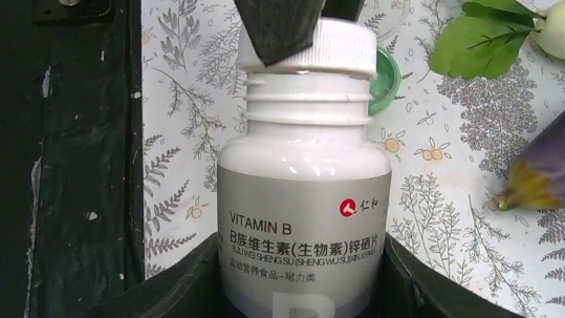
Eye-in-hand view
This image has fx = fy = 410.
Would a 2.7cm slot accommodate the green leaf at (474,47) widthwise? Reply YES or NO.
NO
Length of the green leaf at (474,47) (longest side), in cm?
7.4
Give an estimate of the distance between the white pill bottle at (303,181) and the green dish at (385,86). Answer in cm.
26.6
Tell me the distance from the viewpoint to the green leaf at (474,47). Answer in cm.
36.5
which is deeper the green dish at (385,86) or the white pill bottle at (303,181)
green dish
